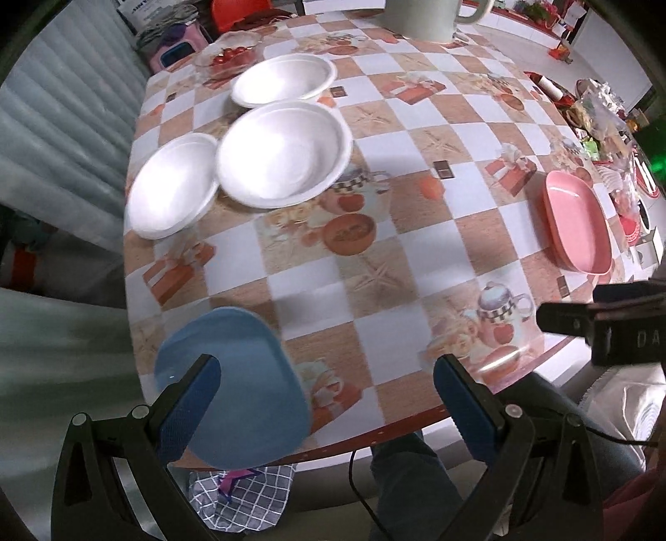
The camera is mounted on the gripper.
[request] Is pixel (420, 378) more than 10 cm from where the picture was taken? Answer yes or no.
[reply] Yes
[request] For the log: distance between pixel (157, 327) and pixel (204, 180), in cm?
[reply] They're about 17.2 cm apart.
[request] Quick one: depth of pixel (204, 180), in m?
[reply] 0.250 m from the camera.
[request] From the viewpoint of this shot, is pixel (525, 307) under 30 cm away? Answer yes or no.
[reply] Yes
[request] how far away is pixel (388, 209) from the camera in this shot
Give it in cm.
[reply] It's about 23.3 cm away.
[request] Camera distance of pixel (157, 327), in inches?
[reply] 9.0 in from the camera.
